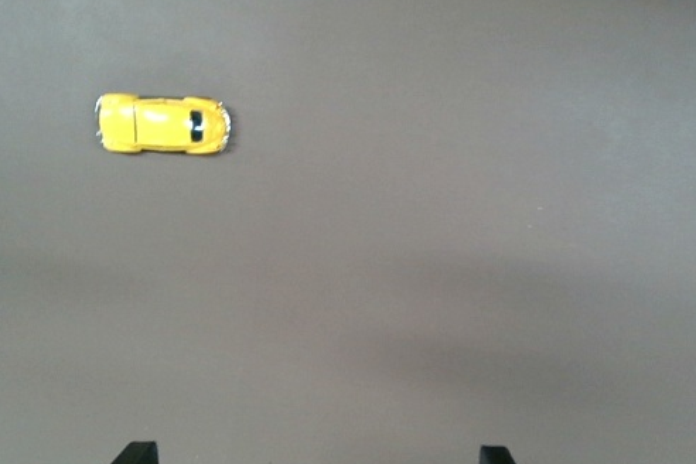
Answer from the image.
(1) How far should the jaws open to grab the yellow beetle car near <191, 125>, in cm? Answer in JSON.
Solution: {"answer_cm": 4.5}
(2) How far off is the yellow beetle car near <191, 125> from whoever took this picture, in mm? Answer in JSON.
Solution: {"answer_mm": 446}
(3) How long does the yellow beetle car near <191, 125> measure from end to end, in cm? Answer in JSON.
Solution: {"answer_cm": 10.9}
